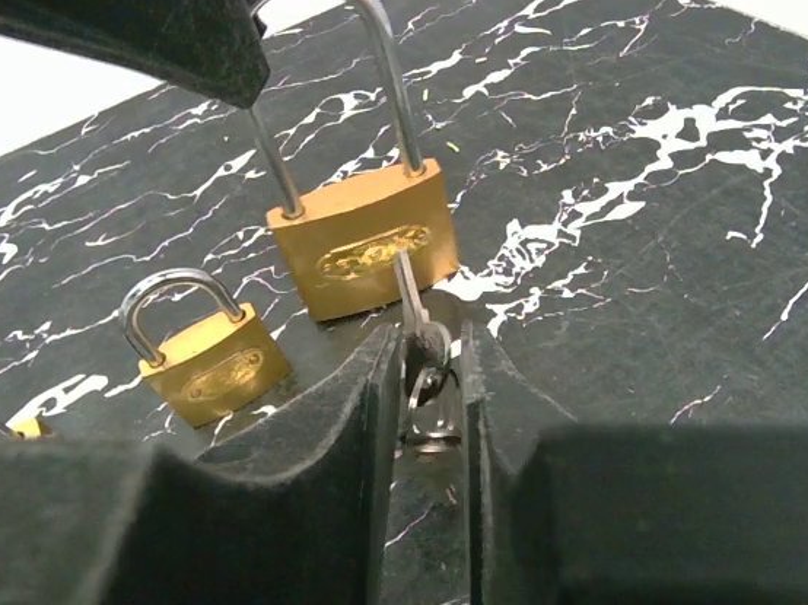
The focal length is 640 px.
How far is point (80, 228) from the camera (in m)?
0.292
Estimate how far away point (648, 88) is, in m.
0.288
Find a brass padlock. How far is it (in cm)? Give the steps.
Position in the image: (213, 368)
Edges: (142, 377), (250, 305)
Size in pixels = √((250 - 142)² + (377 - 305)²) = 130 px
Actual size ≈ 3.6 cm
Distance from the camera = focal length · actual size / size in pixels = 640 · 3.6 / 130 = 17.7 cm
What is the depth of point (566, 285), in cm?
21.8
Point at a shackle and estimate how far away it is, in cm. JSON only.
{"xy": [184, 276], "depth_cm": 17.6}
